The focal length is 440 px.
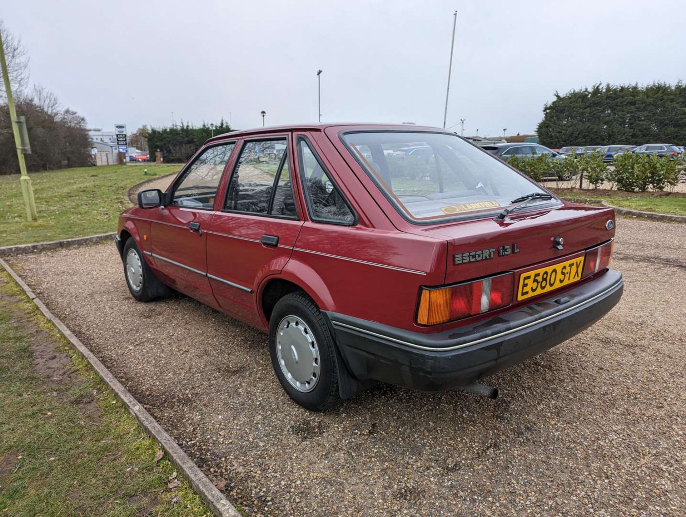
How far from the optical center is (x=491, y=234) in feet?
6.88

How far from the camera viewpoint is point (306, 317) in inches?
100

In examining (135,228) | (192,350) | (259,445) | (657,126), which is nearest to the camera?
(259,445)

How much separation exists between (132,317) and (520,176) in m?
3.90

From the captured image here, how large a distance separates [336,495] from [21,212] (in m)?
12.4

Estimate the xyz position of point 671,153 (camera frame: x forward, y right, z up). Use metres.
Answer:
(13.20, 9.91, 3.15)

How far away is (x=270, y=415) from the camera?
9.02 ft

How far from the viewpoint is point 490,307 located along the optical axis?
7.10ft

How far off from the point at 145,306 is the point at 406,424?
3406mm

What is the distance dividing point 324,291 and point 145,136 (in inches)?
1985

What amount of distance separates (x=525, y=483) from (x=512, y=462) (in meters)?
0.16

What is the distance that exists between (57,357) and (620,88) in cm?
5341

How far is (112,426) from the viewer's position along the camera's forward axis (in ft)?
8.63

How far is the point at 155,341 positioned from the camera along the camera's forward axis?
3.92 metres

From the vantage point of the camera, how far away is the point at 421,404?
111 inches

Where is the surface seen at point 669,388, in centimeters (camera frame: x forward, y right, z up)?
(293, 219, -87)

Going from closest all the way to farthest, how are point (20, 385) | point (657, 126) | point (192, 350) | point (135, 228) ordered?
point (20, 385) < point (192, 350) < point (135, 228) < point (657, 126)

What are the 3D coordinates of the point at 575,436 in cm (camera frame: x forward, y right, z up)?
(247, 131, -101)

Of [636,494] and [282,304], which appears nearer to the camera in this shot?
[636,494]

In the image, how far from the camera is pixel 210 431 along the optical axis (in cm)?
260

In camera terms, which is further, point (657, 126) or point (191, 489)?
point (657, 126)

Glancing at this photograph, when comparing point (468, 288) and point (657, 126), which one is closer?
point (468, 288)

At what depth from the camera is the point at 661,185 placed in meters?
12.1
